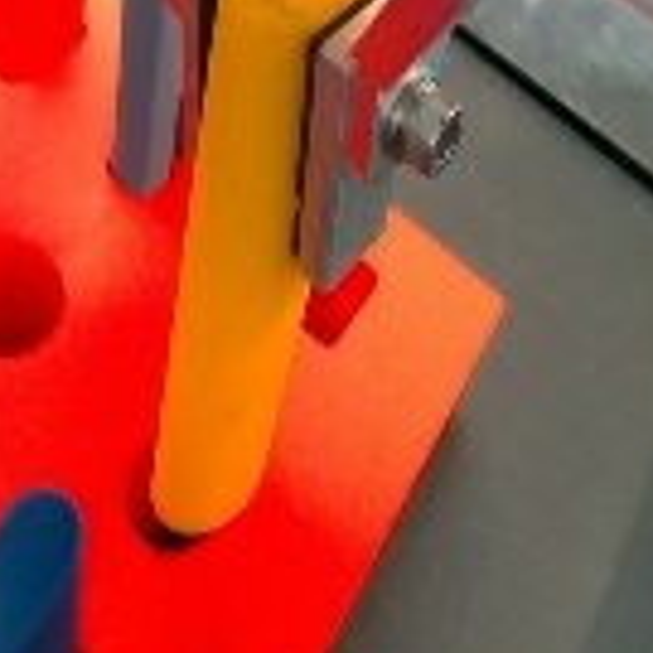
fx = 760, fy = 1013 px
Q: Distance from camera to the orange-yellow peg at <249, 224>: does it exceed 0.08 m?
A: yes
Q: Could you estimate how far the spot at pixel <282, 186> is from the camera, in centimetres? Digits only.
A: 12.9
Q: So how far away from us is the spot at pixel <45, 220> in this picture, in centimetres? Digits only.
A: 23.1
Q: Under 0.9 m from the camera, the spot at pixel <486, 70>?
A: yes
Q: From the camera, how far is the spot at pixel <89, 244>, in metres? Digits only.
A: 0.231
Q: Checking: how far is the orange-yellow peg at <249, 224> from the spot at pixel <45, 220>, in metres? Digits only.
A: 0.125
